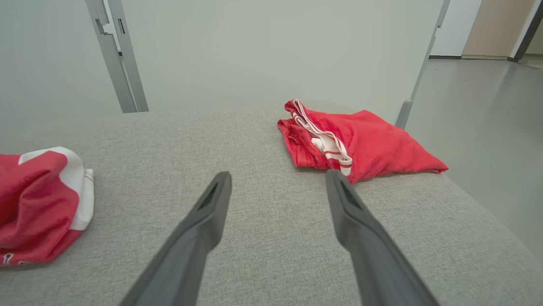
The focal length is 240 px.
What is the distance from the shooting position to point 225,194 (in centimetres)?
9.7

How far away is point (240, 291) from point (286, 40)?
716 millimetres

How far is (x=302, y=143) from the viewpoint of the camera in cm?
33.4

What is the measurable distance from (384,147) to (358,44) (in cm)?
60.9

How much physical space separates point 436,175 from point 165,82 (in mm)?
715

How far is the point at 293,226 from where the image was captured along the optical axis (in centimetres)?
23.4

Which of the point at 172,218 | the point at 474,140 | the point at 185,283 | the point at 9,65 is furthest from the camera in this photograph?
the point at 474,140

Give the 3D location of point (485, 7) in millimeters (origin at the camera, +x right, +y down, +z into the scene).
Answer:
(2565, -1741, 2755)

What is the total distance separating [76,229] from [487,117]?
2.60 m

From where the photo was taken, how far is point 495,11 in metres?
2.79

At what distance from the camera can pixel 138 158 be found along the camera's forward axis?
0.30 meters

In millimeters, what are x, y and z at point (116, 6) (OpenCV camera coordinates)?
(-393, -370, 590)

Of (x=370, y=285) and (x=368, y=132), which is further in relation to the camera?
(x=368, y=132)

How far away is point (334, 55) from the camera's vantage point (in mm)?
795

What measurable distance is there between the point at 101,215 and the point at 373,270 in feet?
0.83

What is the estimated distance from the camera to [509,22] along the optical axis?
2.92 metres

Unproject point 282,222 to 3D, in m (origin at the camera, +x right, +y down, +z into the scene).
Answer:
(0.011, 0.070, 0.237)

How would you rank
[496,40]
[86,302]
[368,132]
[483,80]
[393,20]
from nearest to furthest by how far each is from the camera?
[86,302] < [368,132] < [393,20] < [483,80] < [496,40]

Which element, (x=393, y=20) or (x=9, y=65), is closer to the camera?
(x=9, y=65)

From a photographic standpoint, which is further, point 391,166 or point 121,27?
point 121,27

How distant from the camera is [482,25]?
9.463ft

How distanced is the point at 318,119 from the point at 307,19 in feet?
1.63

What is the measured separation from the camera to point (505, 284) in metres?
0.21
